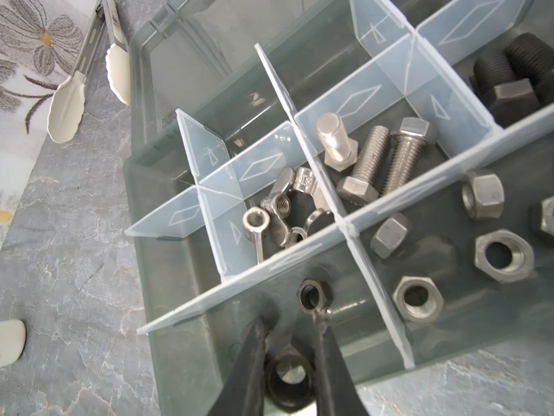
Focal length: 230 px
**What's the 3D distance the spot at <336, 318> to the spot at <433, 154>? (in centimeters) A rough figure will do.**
approx. 12 cm

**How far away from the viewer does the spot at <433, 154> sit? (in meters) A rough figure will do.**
approx. 0.14 m

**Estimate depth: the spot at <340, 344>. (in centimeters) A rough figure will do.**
approx. 16 cm

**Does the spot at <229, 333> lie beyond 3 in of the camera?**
yep

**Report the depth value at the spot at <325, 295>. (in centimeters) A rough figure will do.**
approx. 15 cm

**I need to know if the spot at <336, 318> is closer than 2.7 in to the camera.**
nope

